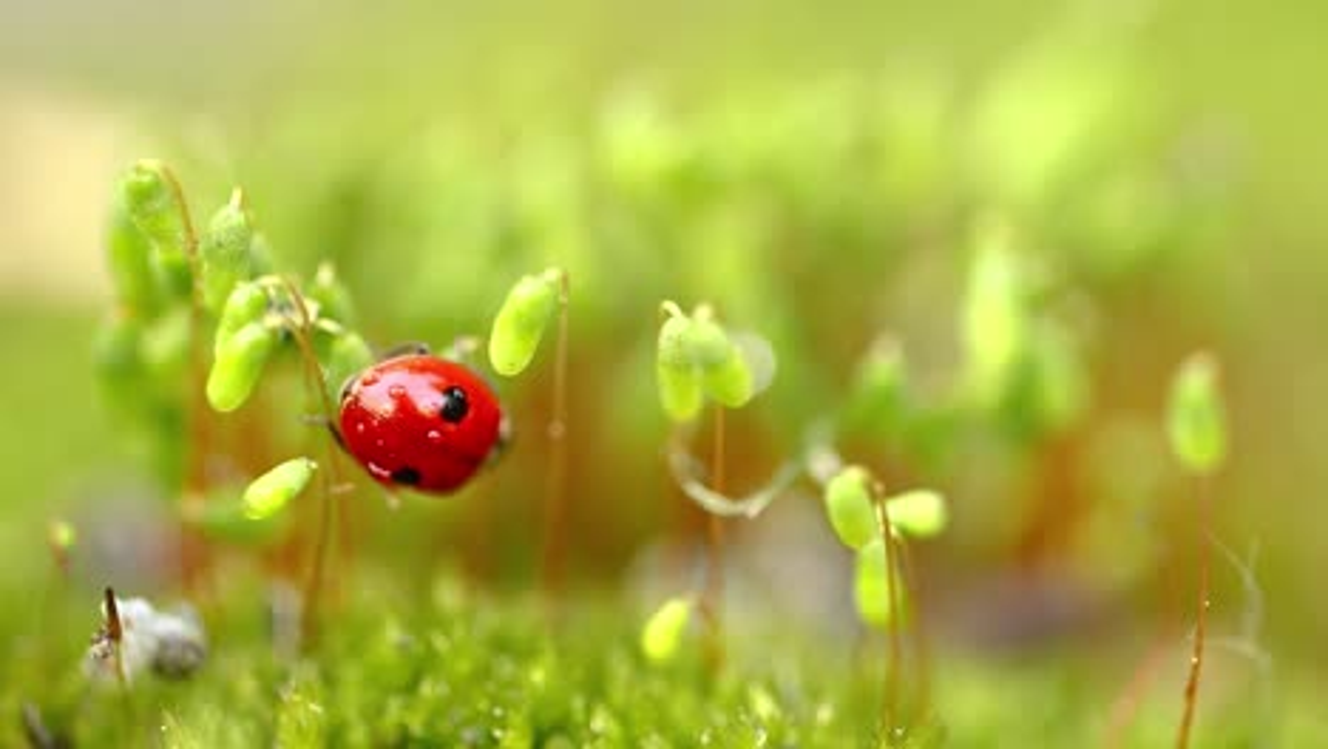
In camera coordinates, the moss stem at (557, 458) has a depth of 7.9 centimetres.
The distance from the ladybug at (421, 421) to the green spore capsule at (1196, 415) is 2.4 centimetres.
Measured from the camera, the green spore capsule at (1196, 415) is 7.8 centimetres away.
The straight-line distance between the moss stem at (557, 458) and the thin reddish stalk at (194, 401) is 1.2 centimetres.
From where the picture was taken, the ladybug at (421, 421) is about 7.1 centimetres away.
